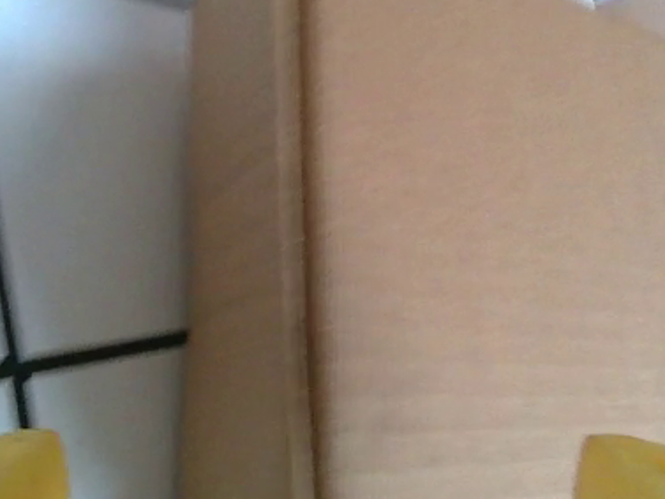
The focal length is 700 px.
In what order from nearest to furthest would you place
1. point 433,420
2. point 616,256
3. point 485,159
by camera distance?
point 433,420 < point 485,159 < point 616,256

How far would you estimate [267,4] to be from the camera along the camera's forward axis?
0.477 ft

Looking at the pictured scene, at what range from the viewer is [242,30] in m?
0.15

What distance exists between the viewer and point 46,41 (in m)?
0.16

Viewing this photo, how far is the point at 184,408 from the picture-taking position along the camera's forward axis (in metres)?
0.16

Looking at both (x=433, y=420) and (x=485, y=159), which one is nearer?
(x=433, y=420)

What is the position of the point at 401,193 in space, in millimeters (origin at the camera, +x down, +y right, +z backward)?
(-12, 14, -146)

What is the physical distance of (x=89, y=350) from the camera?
0.15 m

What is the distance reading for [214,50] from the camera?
0.17 meters

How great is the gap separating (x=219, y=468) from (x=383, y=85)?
0.09 meters

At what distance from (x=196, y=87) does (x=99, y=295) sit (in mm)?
59

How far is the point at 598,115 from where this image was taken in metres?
0.20

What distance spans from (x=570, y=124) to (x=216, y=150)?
9.4cm

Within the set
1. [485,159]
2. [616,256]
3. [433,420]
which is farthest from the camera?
[616,256]

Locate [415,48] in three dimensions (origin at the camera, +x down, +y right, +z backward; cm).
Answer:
(-4.6, 1.9, -15.7)

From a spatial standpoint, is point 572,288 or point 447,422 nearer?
point 447,422

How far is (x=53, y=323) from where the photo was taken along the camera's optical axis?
146mm

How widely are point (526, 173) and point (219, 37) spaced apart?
0.08m

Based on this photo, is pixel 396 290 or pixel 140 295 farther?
pixel 140 295

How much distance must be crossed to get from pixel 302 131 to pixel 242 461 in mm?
65

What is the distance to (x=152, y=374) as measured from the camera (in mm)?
162

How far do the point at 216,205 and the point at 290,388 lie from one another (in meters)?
0.05

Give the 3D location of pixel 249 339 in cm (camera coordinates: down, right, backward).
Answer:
(1.8, -1.7, -14.0)
